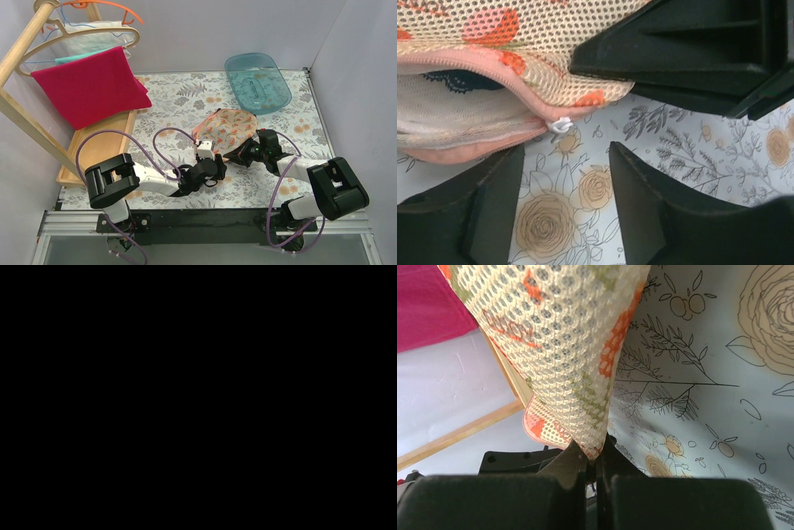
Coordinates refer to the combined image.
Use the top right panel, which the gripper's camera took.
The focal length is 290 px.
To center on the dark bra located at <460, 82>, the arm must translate left.
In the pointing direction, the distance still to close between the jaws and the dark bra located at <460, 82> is 1.5 cm.
